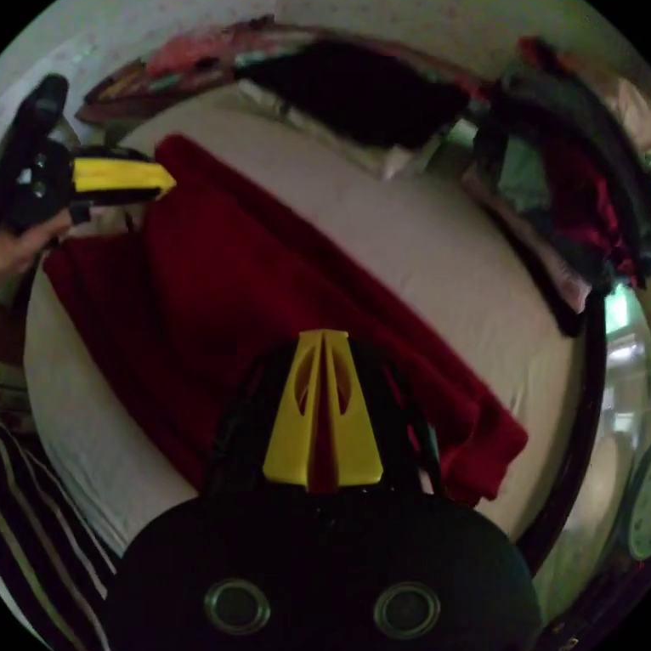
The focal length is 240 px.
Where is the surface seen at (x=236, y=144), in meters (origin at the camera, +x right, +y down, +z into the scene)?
(-0.155, -0.320, 0.340)

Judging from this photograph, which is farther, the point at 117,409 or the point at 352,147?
the point at 352,147

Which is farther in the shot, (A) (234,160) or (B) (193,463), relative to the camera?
(A) (234,160)

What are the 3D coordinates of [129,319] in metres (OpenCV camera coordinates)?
(-0.220, -0.010, 0.218)

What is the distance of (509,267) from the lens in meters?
0.319

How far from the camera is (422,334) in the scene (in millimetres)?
245

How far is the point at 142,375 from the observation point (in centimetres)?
20.6

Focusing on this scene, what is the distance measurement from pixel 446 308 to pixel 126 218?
18.49 inches

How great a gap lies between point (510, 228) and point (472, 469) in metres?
0.375

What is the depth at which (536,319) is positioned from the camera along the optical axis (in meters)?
0.301

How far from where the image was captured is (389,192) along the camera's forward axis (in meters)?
0.332

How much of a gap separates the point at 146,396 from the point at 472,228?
502mm

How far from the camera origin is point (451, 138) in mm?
400

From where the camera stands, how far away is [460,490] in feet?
0.689

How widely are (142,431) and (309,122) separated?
51.2 centimetres

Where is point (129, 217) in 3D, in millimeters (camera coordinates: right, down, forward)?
(-287, -163, 264)

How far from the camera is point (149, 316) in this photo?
22.0 cm

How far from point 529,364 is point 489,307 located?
110mm

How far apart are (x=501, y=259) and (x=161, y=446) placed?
529 mm

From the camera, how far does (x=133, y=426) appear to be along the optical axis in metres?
0.201

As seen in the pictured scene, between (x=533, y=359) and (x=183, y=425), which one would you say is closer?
(x=183, y=425)
